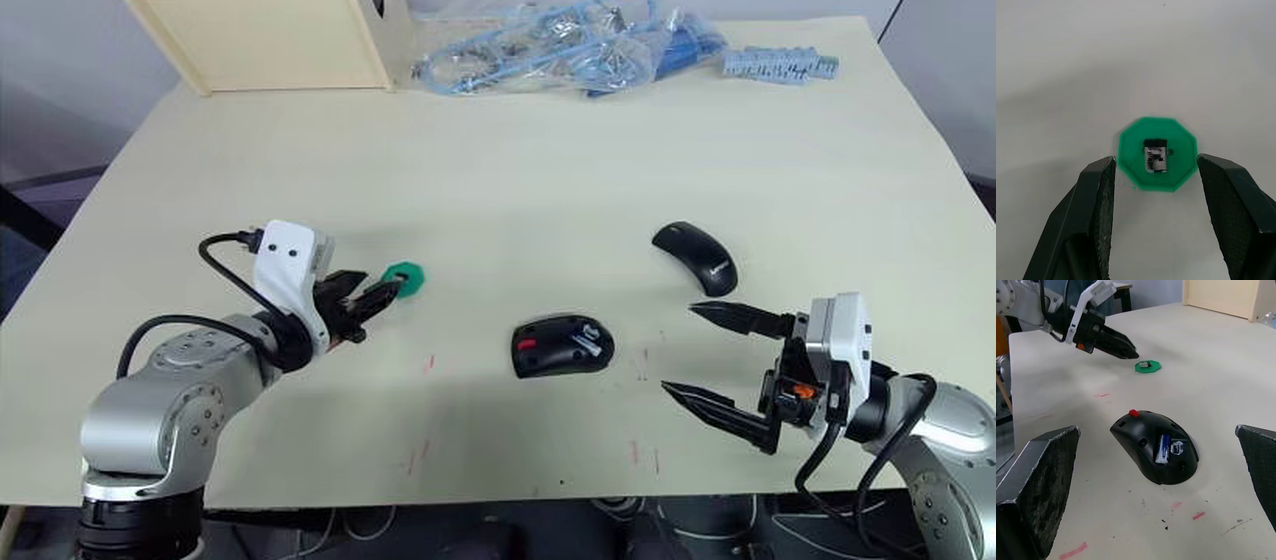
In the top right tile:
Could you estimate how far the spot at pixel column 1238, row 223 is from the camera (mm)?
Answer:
about 65mm
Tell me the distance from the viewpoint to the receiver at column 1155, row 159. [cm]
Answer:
about 13.2cm
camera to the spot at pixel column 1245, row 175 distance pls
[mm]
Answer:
about 71mm
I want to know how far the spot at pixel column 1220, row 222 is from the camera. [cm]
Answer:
about 7.8cm
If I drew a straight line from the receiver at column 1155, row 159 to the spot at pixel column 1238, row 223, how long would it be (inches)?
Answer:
about 2.8in
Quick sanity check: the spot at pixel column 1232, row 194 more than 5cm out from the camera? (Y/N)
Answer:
Y
